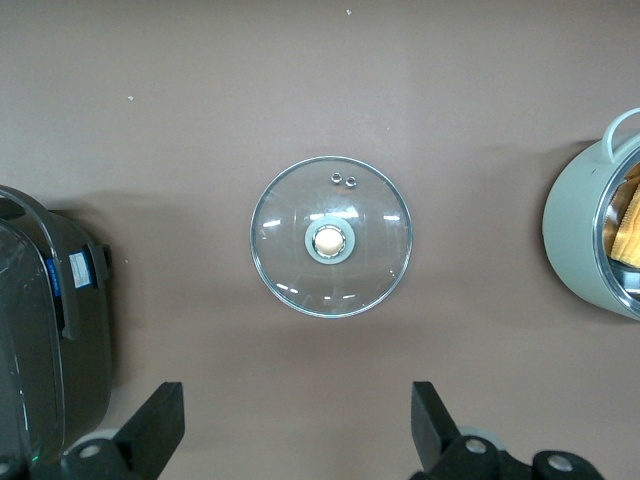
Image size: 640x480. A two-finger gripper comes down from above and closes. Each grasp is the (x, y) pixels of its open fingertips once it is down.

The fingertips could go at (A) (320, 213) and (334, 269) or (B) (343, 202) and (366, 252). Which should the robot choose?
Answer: A

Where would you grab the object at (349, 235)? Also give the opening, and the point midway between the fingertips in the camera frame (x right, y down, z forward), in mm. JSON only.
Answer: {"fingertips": [[314, 215], [343, 265]], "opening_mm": 82, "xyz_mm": [8, -5, 546]}

